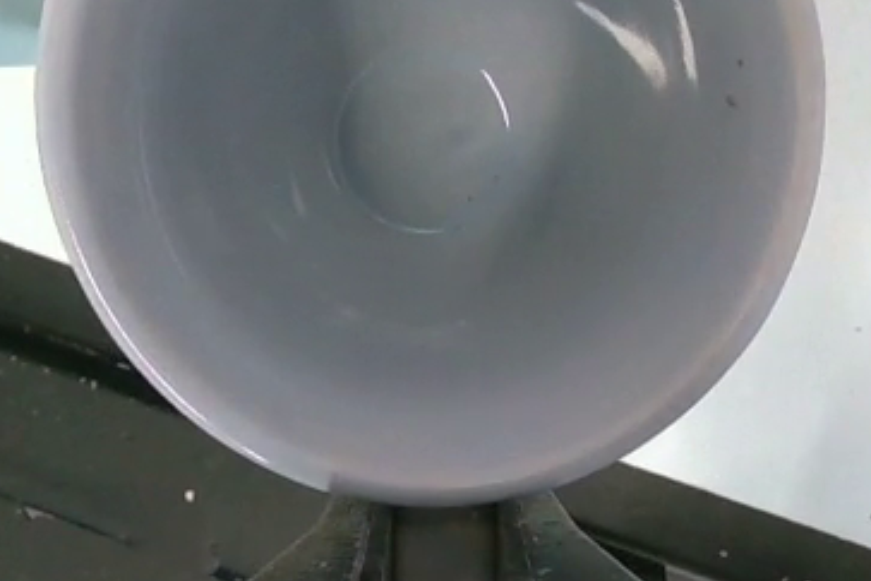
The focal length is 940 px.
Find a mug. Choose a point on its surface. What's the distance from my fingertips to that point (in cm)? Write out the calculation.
Where the fingertips would meet: pixel (449, 471), depth ≈ 14.9 cm
Mug: pixel (433, 80), depth ≈ 13.8 cm
Forward = object depth - fingertip depth = 13.8 - 14.9 = -1.1 cm
Right of the fingertips ≈ -0.2 cm
Down from the fingertips ≈ -5.9 cm
Total distance = sqrt(forward^2 + right^2 + down^2) = sqrt((-1.1)^2 + (-0.2)^2 + (-5.9)^2) = 6.0 cm
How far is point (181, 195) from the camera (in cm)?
11.5
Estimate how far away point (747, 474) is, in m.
0.33
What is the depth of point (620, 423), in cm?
11.0
